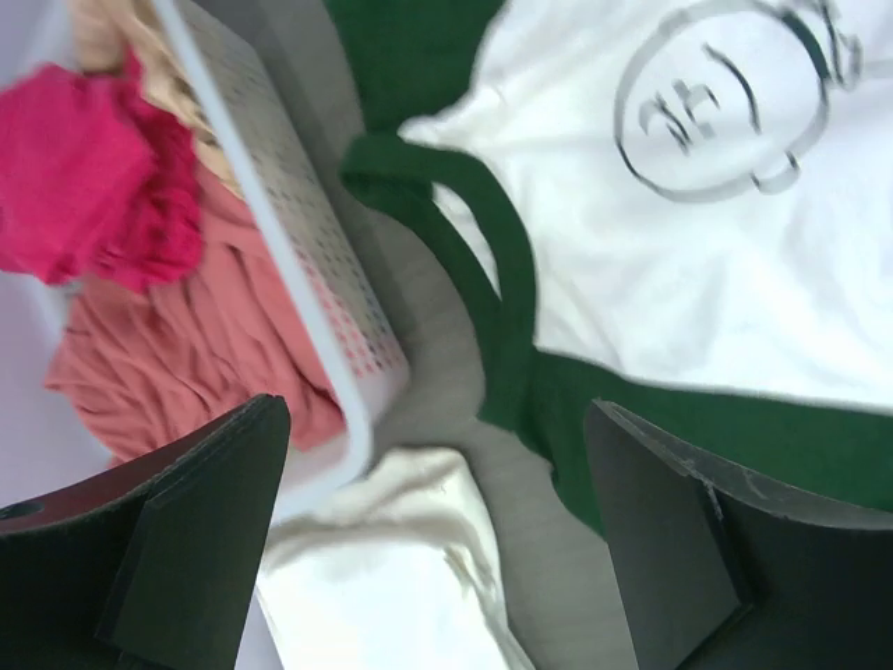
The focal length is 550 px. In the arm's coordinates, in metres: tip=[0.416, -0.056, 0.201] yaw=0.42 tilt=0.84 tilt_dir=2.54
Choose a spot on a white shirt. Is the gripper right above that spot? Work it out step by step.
White shirt: pixel (699, 208)
Spot straight below the gripper: (605, 318)
Gap right in the picture ≈ 0.044 m
Gap up in the picture ≈ 0.058 m
Picture right, in the arm's axes = (cos(yaw), sin(yaw)) = (cos(0.42), sin(0.42)) = (0.913, 0.408)
Picture up, in the arm's axes = (-sin(yaw), cos(yaw)) = (-0.408, 0.913)
Move = gap right × picture right + gap up × picture up = 0.044 × (0.913, 0.408) + 0.058 × (-0.408, 0.913) = (0.017, 0.071) m
New position = tip + move = (0.416, -0.056) + (0.017, 0.071) = (0.433, 0.015) m
Length of the move = √(0.017² + 0.071²) = 0.073 m
Lined up (within 0.02 m)? 0.073 ≥ 0.02, so no
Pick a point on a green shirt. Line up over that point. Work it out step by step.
Green shirt: pixel (461, 237)
Spot straight below the gripper: (605, 318)
Gap right in the picture ≈ -0.092 m
Gap up in the picture ≈ 0.043 m
Picture right, in the arm's axes = (cos(yaw), sin(yaw)) = (cos(0.42), sin(0.42)) = (0.913, 0.408)
Picture up, in the arm's axes = (-sin(yaw), cos(yaw)) = (-0.408, 0.913)
Move = gap right × picture right + gap up × picture up = -0.092 × (0.913, 0.408) + 0.043 × (-0.408, 0.913) = (-0.102, 0.002) m
New position = tip + move = (0.416, -0.056) + (-0.102, 0.002) = (0.314, -0.054) m
Length of the move = √((-0.102)² + 0.002²) = 0.102 m
Already lined up (within 0.02 m)? 0.102 ≥ 0.02, so no
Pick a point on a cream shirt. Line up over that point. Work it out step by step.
Cream shirt: pixel (391, 559)
Spot straight below the gripper: (605, 318)
Gap right in the picture ≈ -0.125 m
Gap up in the picture ≈ -0.169 m
Picture right, in the arm's axes = (cos(yaw), sin(yaw)) = (cos(0.42), sin(0.42)) = (0.913, 0.408)
Picture up, in the arm's axes = (-sin(yaw), cos(yaw)) = (-0.408, 0.913)
Move = gap right × picture right + gap up × picture up = -0.125 × (0.913, 0.408) + (-0.169) × (-0.408, 0.913) = (-0.045, -0.205) m
New position = tip + move = (0.416, -0.056) + (-0.045, -0.205) = (0.371, -0.261) m
Length of the move = √((-0.045)² + (-0.205)²) = 0.210 m
Already lined up (within 0.02 m)? 0.210 ≥ 0.02, so no
